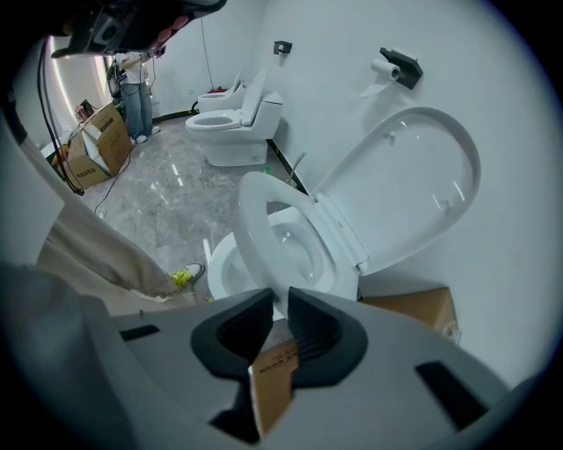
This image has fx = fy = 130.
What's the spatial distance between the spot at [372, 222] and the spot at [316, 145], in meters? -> about 0.716 m
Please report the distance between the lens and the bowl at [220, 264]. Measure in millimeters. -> about 385 mm
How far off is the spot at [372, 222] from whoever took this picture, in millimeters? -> about 409 mm
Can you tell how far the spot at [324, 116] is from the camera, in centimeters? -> about 70.4 cm
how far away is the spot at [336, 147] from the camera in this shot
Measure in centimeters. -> about 71.0 cm
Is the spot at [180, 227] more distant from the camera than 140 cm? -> nope
